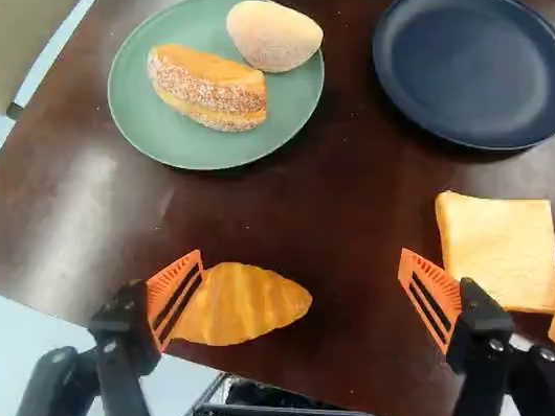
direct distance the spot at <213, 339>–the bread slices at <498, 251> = 27.2 centimetres
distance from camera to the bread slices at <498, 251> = 22.0 centimetres
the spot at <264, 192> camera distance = 27.6 centimetres
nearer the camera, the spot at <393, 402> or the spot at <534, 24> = The spot at <393, 402>
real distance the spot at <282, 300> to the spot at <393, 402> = 13.7 centimetres
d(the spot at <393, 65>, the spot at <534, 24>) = 21.3 centimetres
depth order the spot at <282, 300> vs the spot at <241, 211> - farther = The spot at <241, 211>
